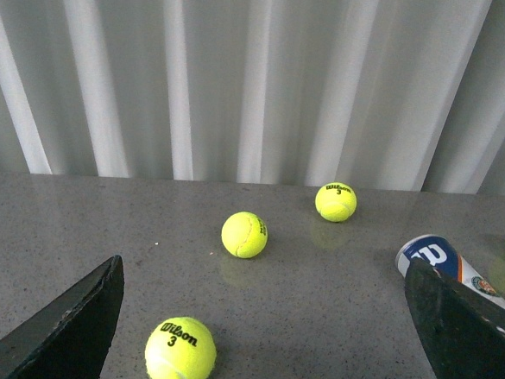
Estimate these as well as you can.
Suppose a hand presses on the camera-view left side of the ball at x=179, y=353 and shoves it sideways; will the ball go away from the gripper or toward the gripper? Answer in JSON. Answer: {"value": "toward the gripper"}
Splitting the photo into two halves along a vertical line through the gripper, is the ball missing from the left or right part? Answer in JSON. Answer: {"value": "right"}
